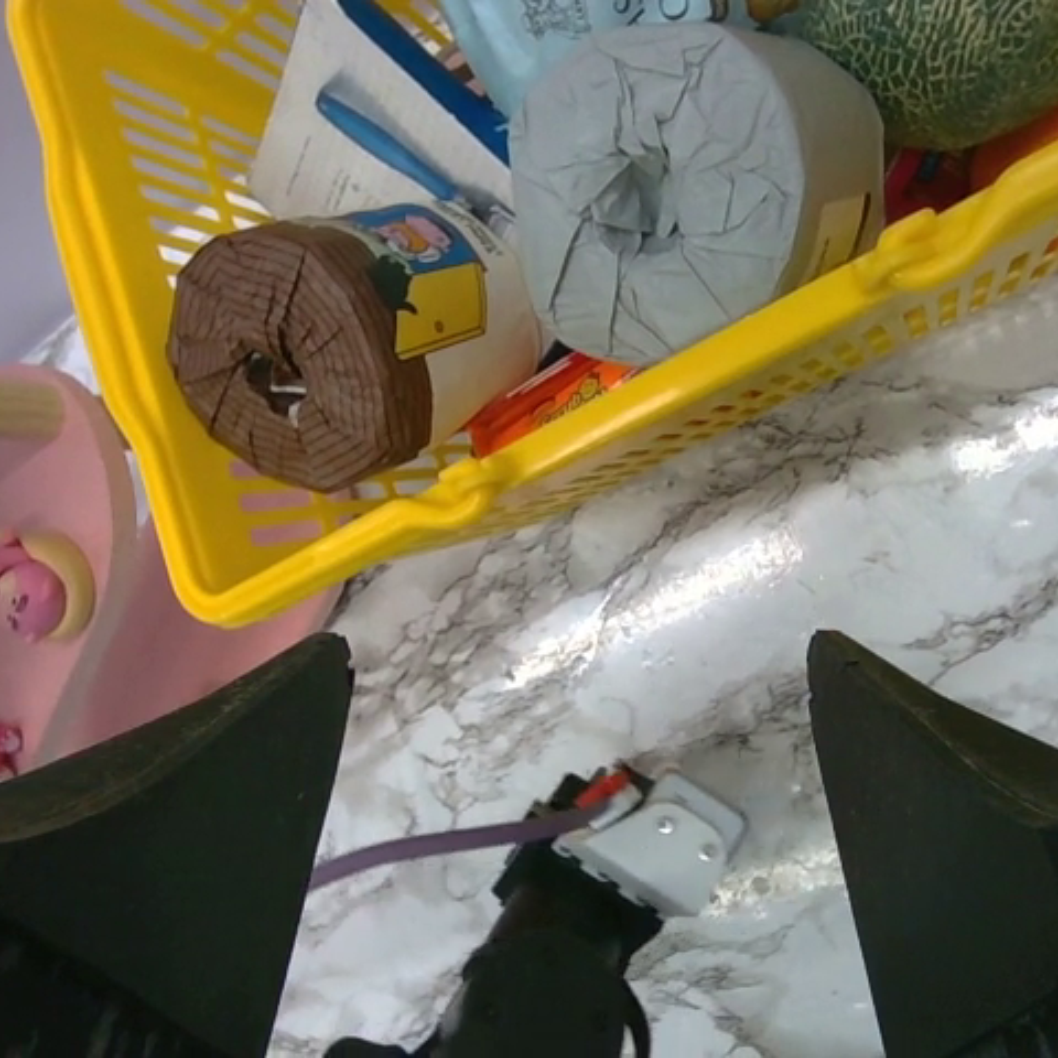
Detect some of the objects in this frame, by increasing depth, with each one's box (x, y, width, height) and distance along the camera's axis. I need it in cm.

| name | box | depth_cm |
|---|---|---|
| gray wrapped toilet roll | [509, 24, 375, 342] | 27.3 |
| brown wrapped toilet roll | [168, 223, 266, 269] | 33.1 |
| red orange packet | [467, 353, 174, 105] | 38.4 |

